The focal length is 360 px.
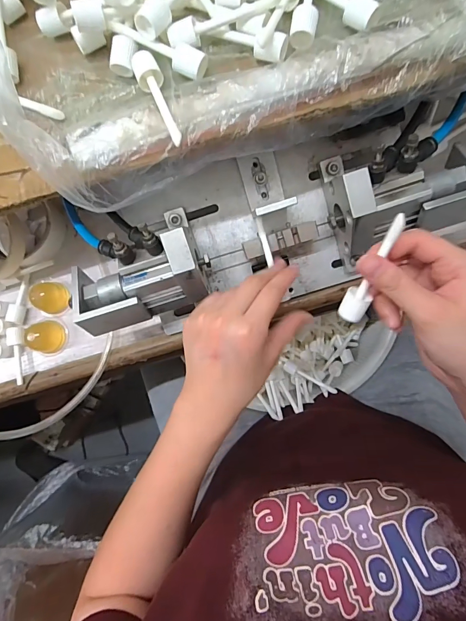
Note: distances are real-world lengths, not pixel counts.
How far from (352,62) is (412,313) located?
6.89 inches

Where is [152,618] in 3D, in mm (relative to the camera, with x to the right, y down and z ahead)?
(-49, 185, 224)

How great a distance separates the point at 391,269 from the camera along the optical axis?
0.245 metres

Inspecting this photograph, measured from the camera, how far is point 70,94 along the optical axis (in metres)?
0.280

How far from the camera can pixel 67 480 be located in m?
0.809

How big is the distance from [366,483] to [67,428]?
1008 mm

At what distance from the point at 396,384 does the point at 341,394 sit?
7.5 cm

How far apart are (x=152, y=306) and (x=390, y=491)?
9.37 inches

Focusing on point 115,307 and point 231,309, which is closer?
point 231,309

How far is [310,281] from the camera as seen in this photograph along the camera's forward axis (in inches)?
14.86

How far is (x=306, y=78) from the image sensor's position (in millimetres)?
246

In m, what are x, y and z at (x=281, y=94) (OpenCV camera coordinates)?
(0.033, -0.149, 0.247)

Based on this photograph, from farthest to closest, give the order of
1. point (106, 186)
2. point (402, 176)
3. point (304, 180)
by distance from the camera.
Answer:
point (304, 180)
point (402, 176)
point (106, 186)

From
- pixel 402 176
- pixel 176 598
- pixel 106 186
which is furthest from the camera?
pixel 402 176

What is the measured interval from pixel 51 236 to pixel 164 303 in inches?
6.87

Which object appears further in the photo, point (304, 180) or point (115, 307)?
point (304, 180)

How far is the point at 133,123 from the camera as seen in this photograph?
0.843ft

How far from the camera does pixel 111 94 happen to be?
0.904 ft

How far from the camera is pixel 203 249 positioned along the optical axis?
370 millimetres

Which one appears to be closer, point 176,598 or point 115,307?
point 176,598

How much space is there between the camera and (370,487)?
0.856ft

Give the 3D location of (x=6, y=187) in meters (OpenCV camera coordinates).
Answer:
(-0.179, -0.098, 0.280)

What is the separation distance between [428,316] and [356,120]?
0.154 meters
